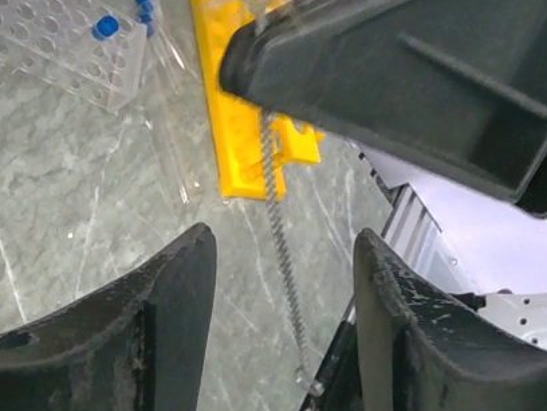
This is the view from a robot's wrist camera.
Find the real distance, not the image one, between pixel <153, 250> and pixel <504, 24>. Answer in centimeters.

approximately 38.2 cm

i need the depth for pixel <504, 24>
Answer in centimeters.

approximately 12.8 cm

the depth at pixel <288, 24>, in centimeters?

approximately 10.4 cm

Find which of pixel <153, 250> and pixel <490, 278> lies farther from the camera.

pixel <490, 278>

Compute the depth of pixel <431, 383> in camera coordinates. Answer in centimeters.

approximately 5.5 cm

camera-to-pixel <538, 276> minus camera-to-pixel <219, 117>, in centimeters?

approximately 24.6 cm

